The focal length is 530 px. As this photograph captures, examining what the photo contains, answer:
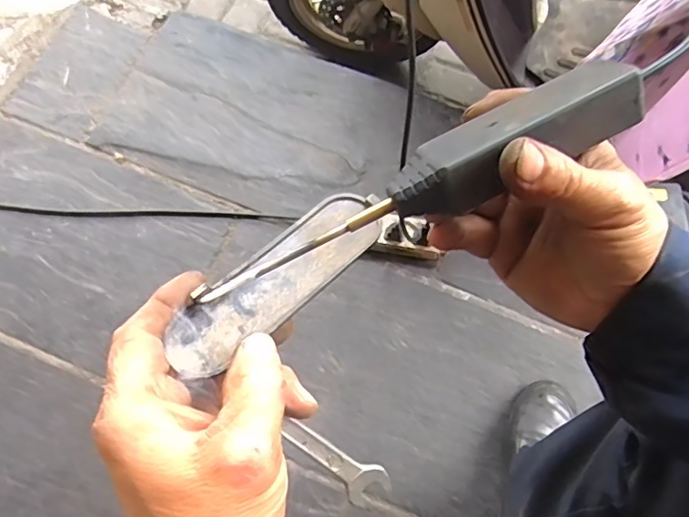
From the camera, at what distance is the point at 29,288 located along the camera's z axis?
0.81 m

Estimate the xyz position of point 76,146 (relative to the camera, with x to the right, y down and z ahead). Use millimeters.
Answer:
(-438, -183, 889)

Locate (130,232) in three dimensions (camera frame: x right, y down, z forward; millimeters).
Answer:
(-330, -40, 836)

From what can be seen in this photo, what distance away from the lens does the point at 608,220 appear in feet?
0.73

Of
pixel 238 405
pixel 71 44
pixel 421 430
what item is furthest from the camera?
pixel 71 44

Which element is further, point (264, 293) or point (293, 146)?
point (293, 146)

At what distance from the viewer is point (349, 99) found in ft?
2.98

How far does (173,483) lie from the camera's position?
0.642ft

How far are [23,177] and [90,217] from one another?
0.446 feet

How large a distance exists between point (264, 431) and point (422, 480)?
580 millimetres

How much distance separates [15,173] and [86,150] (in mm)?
114

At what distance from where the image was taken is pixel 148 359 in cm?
22.5

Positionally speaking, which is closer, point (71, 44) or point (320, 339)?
point (320, 339)

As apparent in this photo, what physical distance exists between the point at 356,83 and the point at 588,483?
0.70 metres

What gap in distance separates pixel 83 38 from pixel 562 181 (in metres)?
0.99

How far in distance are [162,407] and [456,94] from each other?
1198 mm

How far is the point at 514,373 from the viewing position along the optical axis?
2.519 feet

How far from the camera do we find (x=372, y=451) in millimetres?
726

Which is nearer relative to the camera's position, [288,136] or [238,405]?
[238,405]

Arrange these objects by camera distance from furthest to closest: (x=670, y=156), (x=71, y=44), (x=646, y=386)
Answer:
(x=71, y=44), (x=670, y=156), (x=646, y=386)

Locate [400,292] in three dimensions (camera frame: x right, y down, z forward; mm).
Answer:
(85, 52, 807)

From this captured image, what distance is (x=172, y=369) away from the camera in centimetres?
23.5

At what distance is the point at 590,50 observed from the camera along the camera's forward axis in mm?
1009
